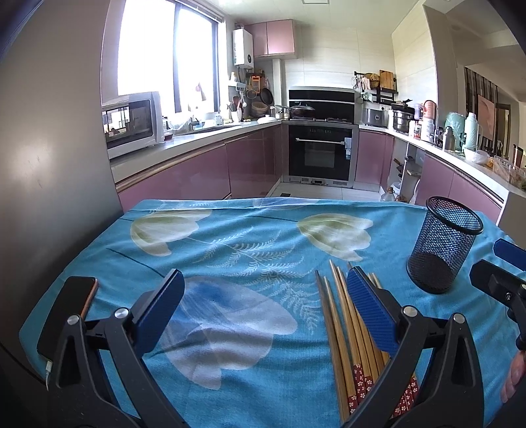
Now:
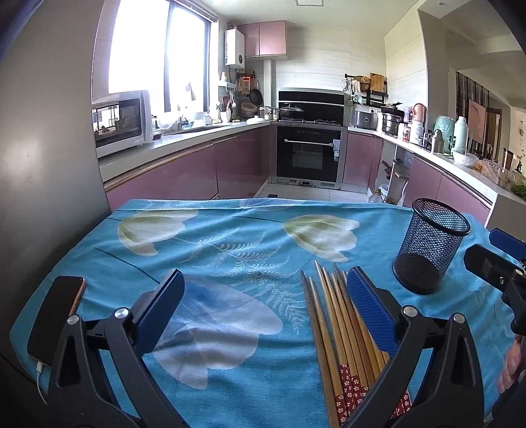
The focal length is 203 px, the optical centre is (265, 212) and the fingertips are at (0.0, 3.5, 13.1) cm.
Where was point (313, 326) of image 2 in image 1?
[327, 326]
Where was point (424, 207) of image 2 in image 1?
[438, 206]
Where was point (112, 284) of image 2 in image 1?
[125, 284]
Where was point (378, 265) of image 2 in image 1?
[392, 265]
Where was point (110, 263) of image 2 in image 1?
[123, 263]
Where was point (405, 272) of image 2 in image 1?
[419, 271]
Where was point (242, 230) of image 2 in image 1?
[256, 230]
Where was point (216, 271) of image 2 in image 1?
[230, 271]
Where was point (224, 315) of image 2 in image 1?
[238, 315]
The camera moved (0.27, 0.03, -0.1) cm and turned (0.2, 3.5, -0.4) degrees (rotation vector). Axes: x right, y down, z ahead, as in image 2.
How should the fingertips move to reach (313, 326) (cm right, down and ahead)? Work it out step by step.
Same point in image 1: (327, 326)
Lens distortion: too large to triangulate
Estimated depth ≈ 17.4 cm
Right of the camera ≈ 4.8 cm
Down from the camera ≈ 11.2 cm
Offset = (right, down, depth) − fingertips = (4.8, 11.2, 17.4) − (0.0, 3.5, 13.1) = (4.8, 7.7, 4.3) cm
Between the fingers? no
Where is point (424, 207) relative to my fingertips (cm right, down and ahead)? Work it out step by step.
Same point in image 1: (438, 206)
Lens distortion: too large to triangulate
Estimated depth ≈ 20.9 cm
Right of the camera ≈ 21.3 cm
Down from the camera ≈ -0.7 cm
Offset = (right, down, depth) − fingertips = (21.3, -0.7, 20.9) − (0.0, 3.5, 13.1) = (21.3, -4.2, 7.8) cm
Between the fingers? no
